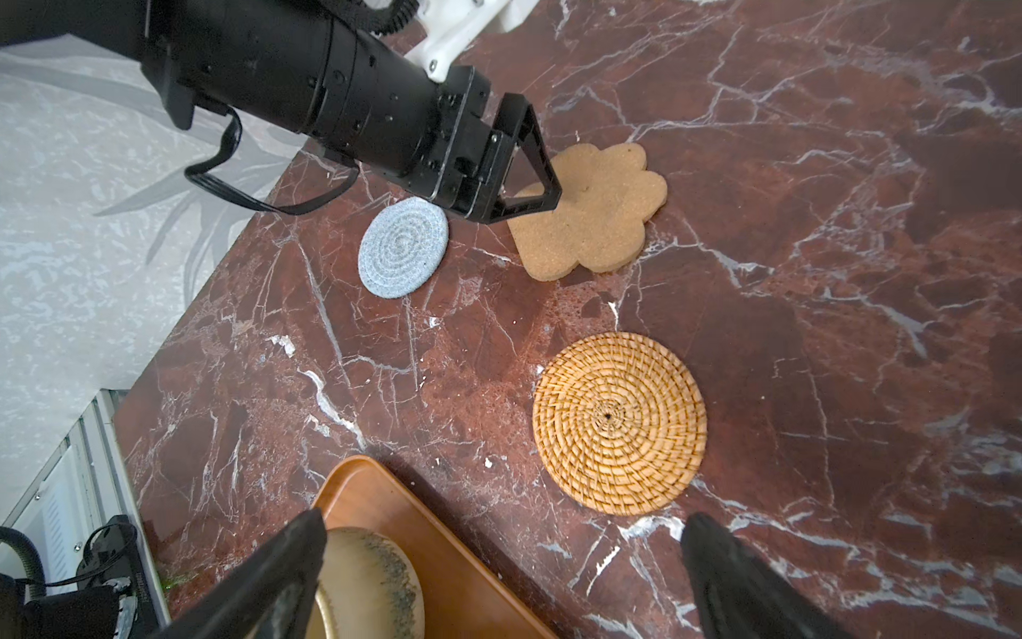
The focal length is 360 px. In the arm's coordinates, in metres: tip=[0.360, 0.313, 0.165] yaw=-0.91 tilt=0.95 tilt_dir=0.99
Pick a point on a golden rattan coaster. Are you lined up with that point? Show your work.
Golden rattan coaster: pixel (619, 409)
Going straight down, the gripper lands at: (594, 506)
Gap right in the image ≈ 0.022 m
Gap up in the image ≈ 0.053 m
Image right, in the arm's axes = (cos(yaw), sin(yaw)) = (cos(-0.91), sin(-0.91)) = (0.614, -0.790)
Image up, in the arm's axes = (-sin(yaw), cos(yaw)) = (0.790, 0.614)
Move = gap right × image right + gap up × image up = 0.022 × (0.614, -0.790) + 0.053 × (0.790, 0.614) = (0.055, 0.015) m
Target = tip + move = (0.360, 0.313) + (0.055, 0.015) = (0.415, 0.328) m
Distance to move = √(0.055² + 0.015²) = 0.057 m
Lined up (within 0.02 m)? 0.057 ≥ 0.02, so no
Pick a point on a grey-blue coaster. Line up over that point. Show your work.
Grey-blue coaster: pixel (402, 247)
Going straight down, the gripper lands at: (594, 506)
Gap right in the image ≈ -0.162 m
Gap up in the image ≈ 0.216 m
Image right, in the arm's axes = (cos(yaw), sin(yaw)) = (cos(-0.91), sin(-0.91)) = (0.614, -0.790)
Image up, in the arm's axes = (-sin(yaw), cos(yaw)) = (0.790, 0.614)
Move = gap right × image right + gap up × image up = -0.162 × (0.614, -0.790) + 0.216 × (0.790, 0.614) = (0.071, 0.261) m
Target = tip + move = (0.360, 0.313) + (0.071, 0.261) = (0.431, 0.574) m
Distance to move = √(0.071² + 0.261²) = 0.270 m
Lined up already (within 0.02 m)? 0.270 ≥ 0.02, so no
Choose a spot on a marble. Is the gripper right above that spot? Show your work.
Marble: pixel (825, 276)
Going straight down, the gripper lands at: (594, 506)
Gap right in the image ≈ 0.148 m
Gap up in the image ≈ 0.118 m
Image right, in the arm's axes = (cos(yaw), sin(yaw)) = (cos(-0.91), sin(-0.91)) = (0.614, -0.790)
Image up, in the arm's axes = (-sin(yaw), cos(yaw)) = (0.790, 0.614)
Move = gap right × image right + gap up × image up = 0.148 × (0.614, -0.790) + 0.118 × (0.790, 0.614) = (0.184, -0.044) m
Target = tip + move = (0.360, 0.313) + (0.184, -0.044) = (0.544, 0.269) m
Distance to move = √(0.184² + (-0.044)²) = 0.189 m
Lined up (within 0.02 m)? 0.189 ≥ 0.02, so no
